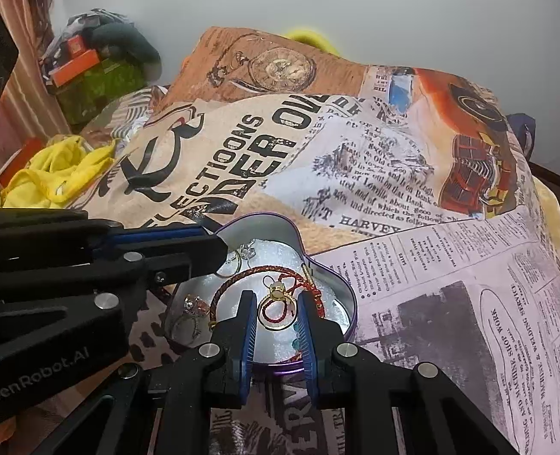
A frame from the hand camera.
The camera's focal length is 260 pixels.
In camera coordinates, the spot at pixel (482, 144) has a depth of 323 mm.
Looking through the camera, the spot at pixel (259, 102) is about 281 mm away.
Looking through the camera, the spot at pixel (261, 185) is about 202 mm away.
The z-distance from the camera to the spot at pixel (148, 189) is 221 mm.
